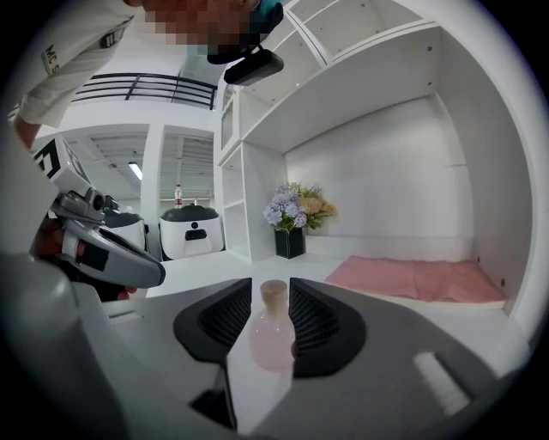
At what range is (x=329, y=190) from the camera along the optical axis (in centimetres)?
47.7

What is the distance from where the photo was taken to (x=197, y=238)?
93.3cm

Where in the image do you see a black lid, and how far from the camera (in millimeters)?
[190, 213], 923 millimeters

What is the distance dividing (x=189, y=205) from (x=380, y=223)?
120.6cm

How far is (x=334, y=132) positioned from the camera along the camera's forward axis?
42.9cm

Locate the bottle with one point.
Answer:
(273, 331)

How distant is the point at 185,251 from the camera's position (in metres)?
0.862

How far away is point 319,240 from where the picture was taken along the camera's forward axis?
0.505 metres

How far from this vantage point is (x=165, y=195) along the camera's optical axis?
409.1cm

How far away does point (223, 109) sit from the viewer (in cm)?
62.9

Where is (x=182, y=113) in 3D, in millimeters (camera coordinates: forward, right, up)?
(1364, -1360, 1518)

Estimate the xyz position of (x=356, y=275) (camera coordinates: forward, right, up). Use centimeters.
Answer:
(27.6, 20.2, -14.4)

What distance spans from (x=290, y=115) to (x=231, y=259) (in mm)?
616

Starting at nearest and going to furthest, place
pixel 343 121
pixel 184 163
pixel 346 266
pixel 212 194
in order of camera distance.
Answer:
pixel 346 266 → pixel 343 121 → pixel 184 163 → pixel 212 194

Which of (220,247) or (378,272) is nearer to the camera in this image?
(378,272)

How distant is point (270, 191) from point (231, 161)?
285mm

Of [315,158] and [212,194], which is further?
[212,194]

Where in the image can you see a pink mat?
[413,279]

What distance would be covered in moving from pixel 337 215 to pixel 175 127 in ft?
7.453

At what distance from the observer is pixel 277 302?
12.2 centimetres
